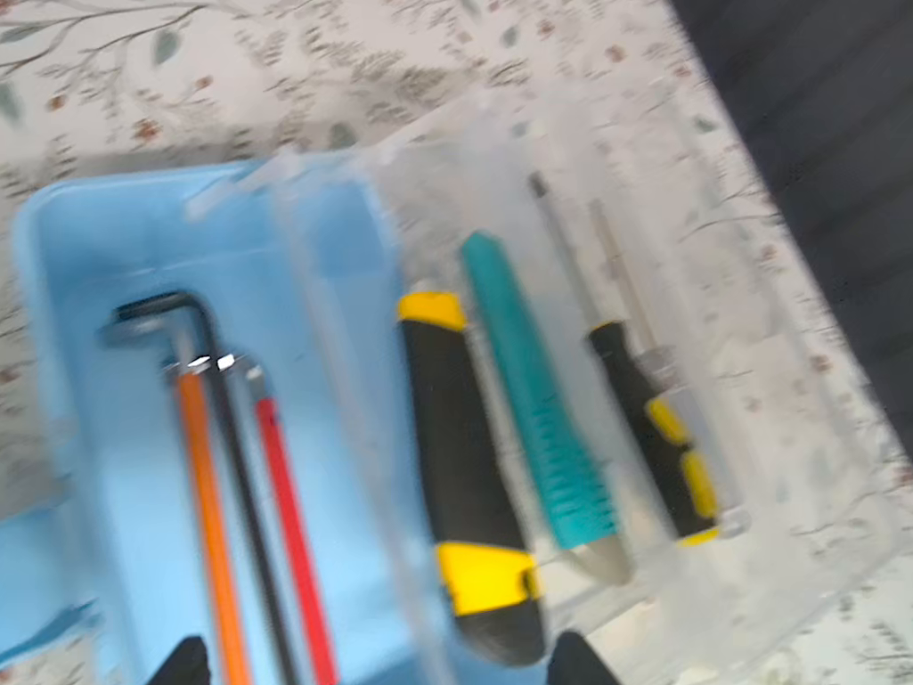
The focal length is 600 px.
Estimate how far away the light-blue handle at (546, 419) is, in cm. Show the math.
True size: about 13.9 cm
Edges: (477, 231), (591, 541)
Apparent size = sqrt((591 - 477)^2 + (541 - 231)^2) = 330 px
Depth = focal length * true size / apparent size = 600 * 13.9 / 330 = 25.3 cm
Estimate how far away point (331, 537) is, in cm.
29.7
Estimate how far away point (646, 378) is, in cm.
23.9
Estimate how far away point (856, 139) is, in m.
0.52
